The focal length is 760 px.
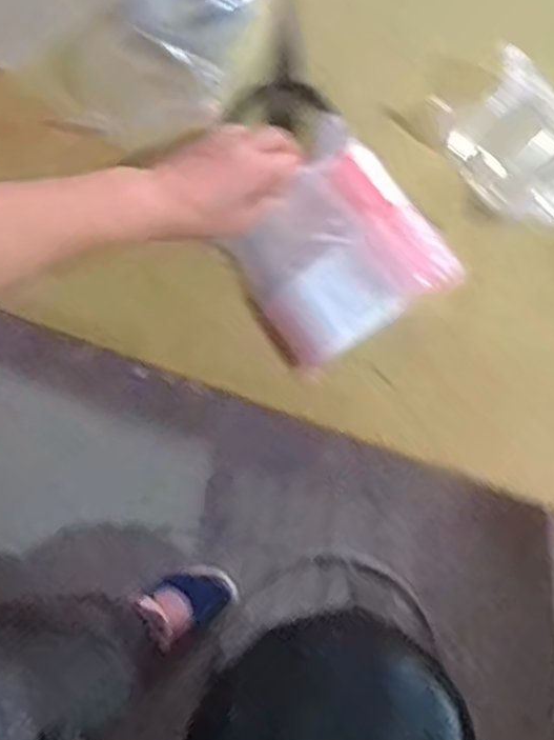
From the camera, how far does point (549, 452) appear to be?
2.058 ft

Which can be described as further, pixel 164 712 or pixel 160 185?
pixel 164 712

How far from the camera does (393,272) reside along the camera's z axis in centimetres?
59.3

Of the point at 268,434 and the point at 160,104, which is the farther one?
the point at 268,434

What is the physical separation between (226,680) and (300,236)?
546 millimetres

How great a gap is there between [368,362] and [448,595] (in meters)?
0.855

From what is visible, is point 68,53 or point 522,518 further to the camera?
point 522,518

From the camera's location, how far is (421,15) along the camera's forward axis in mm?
738

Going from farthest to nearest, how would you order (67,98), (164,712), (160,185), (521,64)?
(164,712) → (67,98) → (521,64) → (160,185)

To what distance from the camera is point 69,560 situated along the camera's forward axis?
138.0 centimetres

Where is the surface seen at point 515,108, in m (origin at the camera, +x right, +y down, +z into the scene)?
(0.202, -0.221, 0.612)

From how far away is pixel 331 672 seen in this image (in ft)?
2.933

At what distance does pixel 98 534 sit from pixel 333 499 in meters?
0.406

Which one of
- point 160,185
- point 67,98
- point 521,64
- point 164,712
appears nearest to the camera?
point 160,185

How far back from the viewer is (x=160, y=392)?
1.401m

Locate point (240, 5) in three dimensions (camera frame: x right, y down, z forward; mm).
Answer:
(-33, -315, 628)

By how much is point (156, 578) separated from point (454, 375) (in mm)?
865

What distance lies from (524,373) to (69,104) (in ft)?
1.519

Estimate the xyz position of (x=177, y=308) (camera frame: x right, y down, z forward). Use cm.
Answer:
(-8.1, -5.2, 63.4)

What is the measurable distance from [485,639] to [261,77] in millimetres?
1059

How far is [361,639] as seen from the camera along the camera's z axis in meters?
0.893

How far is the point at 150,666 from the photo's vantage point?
1.268 meters

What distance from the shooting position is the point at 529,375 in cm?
63.3
